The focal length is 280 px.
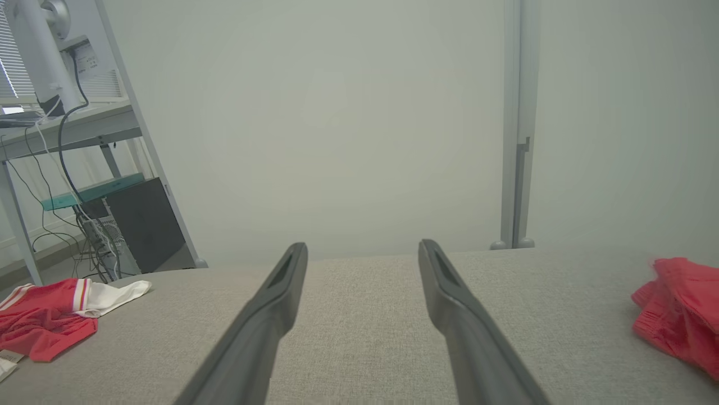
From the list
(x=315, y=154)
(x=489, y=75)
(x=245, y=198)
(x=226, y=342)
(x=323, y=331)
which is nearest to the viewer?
(x=226, y=342)

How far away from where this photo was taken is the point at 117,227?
1.30 metres

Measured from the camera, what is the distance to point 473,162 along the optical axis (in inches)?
26.60

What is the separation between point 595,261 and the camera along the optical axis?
0.38 metres

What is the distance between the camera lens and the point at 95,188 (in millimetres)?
1203

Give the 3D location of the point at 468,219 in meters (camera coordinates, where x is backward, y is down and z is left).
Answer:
(-0.730, -0.019, -0.287)

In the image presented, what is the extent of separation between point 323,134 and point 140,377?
59.6cm

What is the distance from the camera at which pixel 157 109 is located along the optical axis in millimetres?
760

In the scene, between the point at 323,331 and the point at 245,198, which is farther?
the point at 245,198

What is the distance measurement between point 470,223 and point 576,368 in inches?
20.90

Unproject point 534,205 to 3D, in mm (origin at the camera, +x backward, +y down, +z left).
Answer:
(-689, -52, -438)

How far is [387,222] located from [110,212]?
4.413 ft

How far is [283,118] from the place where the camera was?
712 millimetres

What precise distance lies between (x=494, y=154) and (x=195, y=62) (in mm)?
782

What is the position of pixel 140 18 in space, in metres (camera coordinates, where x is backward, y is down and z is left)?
(-0.669, -0.526, 0.555)

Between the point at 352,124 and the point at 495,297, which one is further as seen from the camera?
the point at 352,124

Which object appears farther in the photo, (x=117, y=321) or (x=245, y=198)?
(x=245, y=198)

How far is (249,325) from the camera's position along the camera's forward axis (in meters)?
0.07

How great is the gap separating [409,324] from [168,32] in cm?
87.9

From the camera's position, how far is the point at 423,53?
60.7cm

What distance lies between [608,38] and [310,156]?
0.70m

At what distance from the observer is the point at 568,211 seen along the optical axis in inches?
26.69

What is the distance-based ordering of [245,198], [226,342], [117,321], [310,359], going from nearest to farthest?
[226,342] → [310,359] → [117,321] → [245,198]
